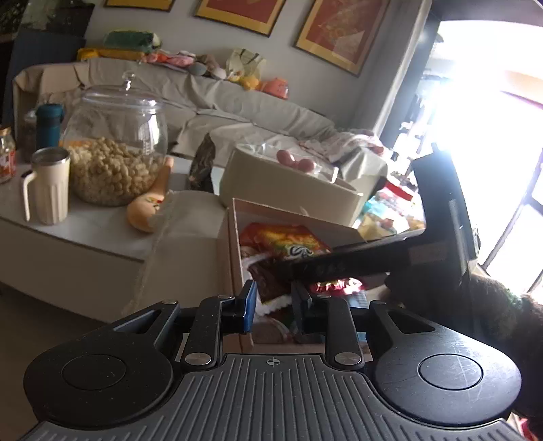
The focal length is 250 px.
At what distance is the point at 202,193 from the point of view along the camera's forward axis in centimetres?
43.8

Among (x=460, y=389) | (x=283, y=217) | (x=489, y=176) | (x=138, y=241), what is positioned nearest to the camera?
(x=460, y=389)

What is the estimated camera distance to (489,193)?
7.061ft

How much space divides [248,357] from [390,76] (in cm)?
229.5

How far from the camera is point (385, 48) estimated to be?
1.764m

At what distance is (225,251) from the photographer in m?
0.269

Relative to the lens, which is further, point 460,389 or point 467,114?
point 467,114

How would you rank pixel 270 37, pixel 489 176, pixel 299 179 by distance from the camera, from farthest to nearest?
pixel 489 176 > pixel 270 37 > pixel 299 179

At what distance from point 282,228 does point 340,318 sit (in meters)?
0.248

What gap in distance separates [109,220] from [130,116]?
23.0cm

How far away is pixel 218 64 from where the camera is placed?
1681mm

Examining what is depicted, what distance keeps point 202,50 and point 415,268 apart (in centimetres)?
224.5

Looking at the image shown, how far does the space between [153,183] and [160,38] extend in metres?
1.891

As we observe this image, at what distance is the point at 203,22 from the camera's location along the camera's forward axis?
1.576m

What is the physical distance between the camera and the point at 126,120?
18.09 inches

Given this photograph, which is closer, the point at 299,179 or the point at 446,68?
the point at 299,179

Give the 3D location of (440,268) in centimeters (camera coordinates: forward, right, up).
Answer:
(14.4, 11.4, -3.1)

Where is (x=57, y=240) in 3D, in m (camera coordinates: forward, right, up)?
(0.366, -0.423, -0.033)

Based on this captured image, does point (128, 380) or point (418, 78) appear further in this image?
point (418, 78)

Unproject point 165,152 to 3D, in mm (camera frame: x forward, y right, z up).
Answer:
(578, -267, 178)

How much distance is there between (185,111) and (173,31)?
0.866m

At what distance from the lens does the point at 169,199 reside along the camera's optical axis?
0.408m

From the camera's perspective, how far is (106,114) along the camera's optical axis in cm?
42.8
